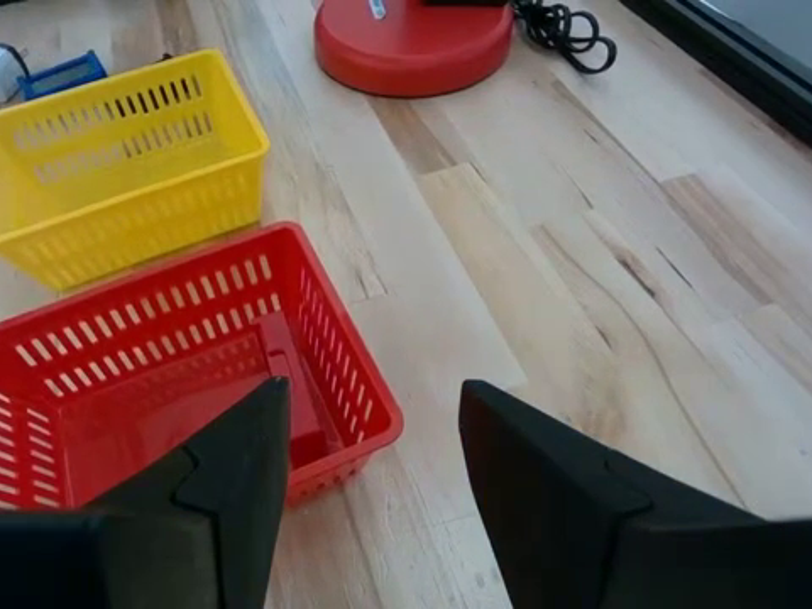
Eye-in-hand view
which way to nudge the arm for the red basket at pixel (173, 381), left or right
Format: JSON
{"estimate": "left"}
Forward gap along the gripper's pointing direction between gripper tips and the red basket? Measure in cm. Format: JSON
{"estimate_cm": 14.4}
